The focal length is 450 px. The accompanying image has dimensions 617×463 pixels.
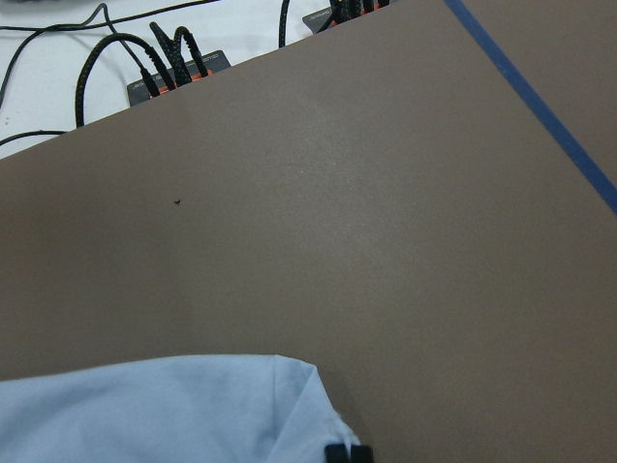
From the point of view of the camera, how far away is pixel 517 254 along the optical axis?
0.231m

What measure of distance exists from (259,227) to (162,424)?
108mm

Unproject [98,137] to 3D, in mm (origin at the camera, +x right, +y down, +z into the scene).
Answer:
(-131, -59, 280)

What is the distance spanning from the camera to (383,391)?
0.209 metres

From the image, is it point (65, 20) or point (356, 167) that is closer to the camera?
point (356, 167)

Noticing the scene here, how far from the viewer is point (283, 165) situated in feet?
0.862

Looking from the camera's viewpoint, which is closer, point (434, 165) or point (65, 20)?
point (434, 165)

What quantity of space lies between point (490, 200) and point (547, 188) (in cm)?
3.2

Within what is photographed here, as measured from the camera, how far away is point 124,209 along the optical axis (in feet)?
0.846

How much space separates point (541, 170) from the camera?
0.817 feet

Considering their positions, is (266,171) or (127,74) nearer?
(266,171)

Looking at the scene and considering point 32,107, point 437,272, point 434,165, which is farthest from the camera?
point 32,107

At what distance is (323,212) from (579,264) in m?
0.134

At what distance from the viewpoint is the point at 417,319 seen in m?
0.221

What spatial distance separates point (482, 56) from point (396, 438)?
0.232 m

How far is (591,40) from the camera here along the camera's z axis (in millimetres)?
283

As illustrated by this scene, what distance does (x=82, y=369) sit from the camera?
22.3 cm

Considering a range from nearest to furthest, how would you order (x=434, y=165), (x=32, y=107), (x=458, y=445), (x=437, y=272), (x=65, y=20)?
(x=458, y=445)
(x=437, y=272)
(x=434, y=165)
(x=32, y=107)
(x=65, y=20)

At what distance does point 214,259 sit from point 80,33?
36.1cm

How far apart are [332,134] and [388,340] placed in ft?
0.410

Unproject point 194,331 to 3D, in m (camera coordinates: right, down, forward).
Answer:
(-0.058, 0.051, 0.227)

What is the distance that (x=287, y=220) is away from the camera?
0.248m

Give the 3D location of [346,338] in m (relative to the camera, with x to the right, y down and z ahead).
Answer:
(0.019, 0.053, 0.220)
